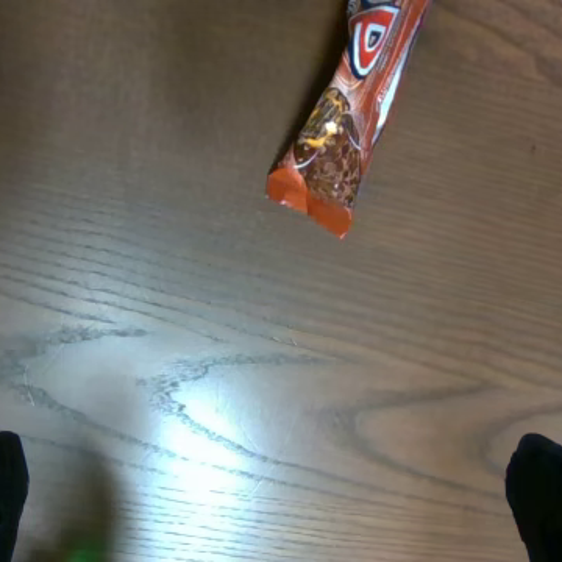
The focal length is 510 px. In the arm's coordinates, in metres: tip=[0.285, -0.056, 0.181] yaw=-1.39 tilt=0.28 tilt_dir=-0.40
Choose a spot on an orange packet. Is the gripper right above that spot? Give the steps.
Orange packet: at (314, 180)
Spot straight below the gripper: (208, 267)
Error right in the picture ≈ 0.053 m
Error up in the picture ≈ 0.048 m
Picture right, in the arm's axes = (cos(yaw), sin(yaw)) = (cos(-1.39), sin(-1.39)) = (0.180, -0.984)
Picture up, in the arm's axes = (-sin(yaw), cos(yaw)) = (0.984, 0.180)
Move = error right × picture right + error up × picture up = 0.053 × (0.180, -0.984) + 0.048 × (0.984, 0.180) = (0.057, -0.044) m
New position = tip + move = (0.285, -0.056) + (0.057, -0.044) = (0.342, -0.100) m
Length of the move = √(0.057² + (-0.044)²) = 0.072 m
Lined up (within 0.02 m)? 0.072 ≥ 0.02, so no
